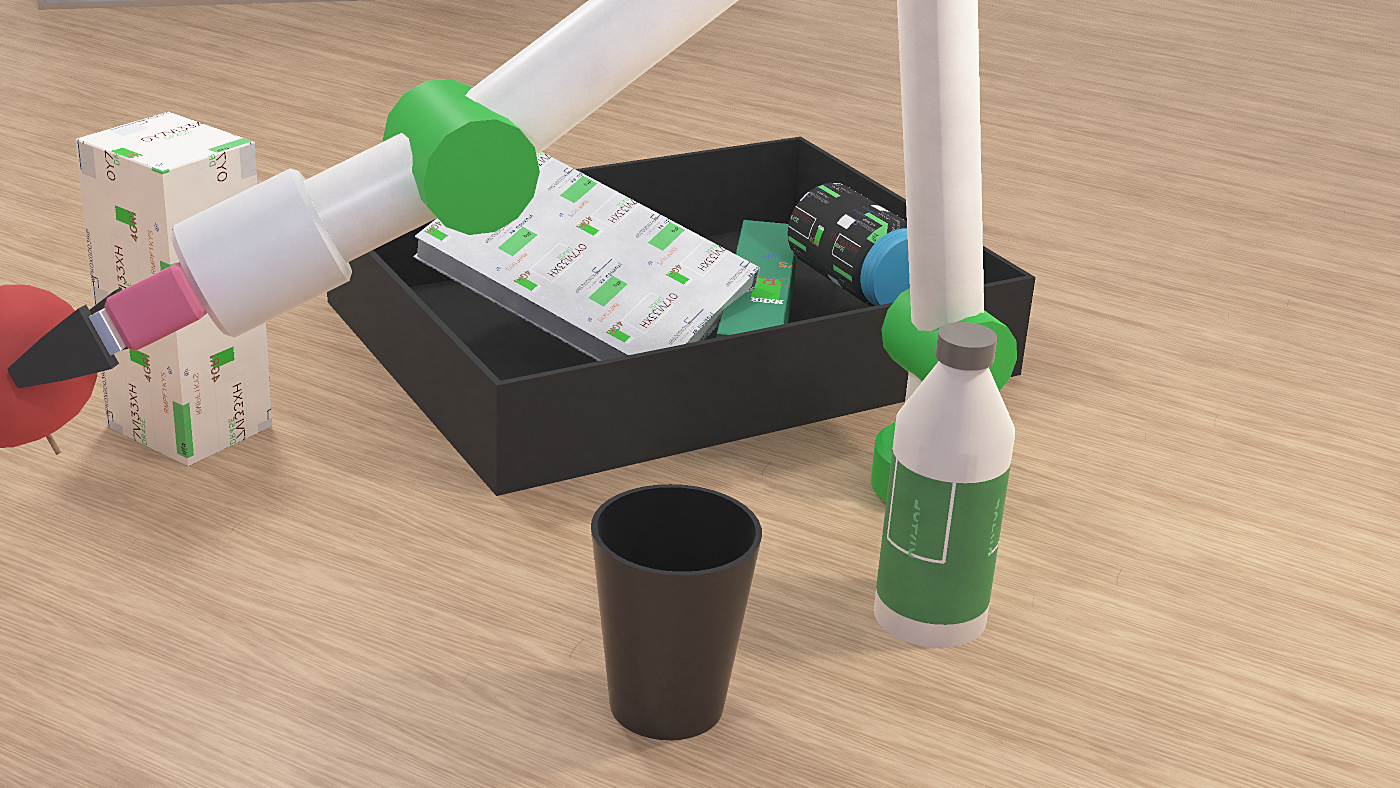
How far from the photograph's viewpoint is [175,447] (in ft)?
3.648

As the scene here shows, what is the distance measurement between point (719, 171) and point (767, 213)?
0.064 m

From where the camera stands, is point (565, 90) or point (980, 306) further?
point (980, 306)

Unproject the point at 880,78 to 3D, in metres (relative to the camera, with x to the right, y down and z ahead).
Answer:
(0.184, -0.322, 1.870)

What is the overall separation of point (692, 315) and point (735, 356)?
0.242 feet

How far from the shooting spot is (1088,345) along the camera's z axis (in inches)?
52.49

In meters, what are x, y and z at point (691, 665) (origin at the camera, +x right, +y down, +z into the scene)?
(-0.004, 0.130, 0.878)

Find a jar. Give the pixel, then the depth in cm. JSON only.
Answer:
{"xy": [851, 242], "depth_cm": 125.4}

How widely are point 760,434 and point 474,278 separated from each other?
0.217 m

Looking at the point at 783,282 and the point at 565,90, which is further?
the point at 783,282

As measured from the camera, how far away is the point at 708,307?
1218mm

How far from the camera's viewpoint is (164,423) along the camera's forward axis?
1.110 meters

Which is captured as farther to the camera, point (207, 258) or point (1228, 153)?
point (1228, 153)

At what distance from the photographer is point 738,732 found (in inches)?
35.93

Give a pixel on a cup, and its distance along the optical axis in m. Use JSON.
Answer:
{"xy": [672, 612], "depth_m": 0.857}

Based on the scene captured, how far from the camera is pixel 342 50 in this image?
6.090 ft

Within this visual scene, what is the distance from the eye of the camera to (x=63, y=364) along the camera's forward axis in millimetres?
793

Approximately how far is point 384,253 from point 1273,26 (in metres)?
1.240

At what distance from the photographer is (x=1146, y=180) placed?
164.6 cm
